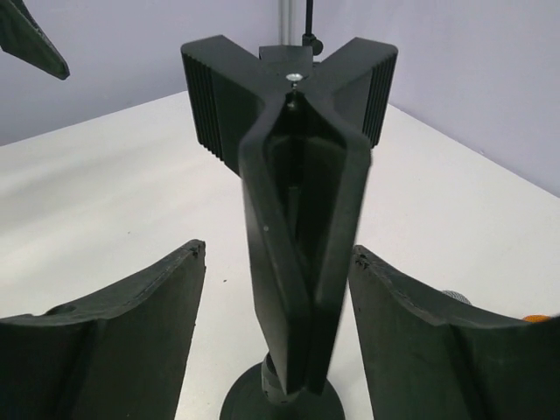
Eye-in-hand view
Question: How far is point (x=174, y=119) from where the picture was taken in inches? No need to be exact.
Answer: Around 26 in.

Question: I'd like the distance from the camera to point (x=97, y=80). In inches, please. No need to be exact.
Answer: Around 27 in.

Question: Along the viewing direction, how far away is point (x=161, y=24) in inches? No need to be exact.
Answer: Around 27 in.

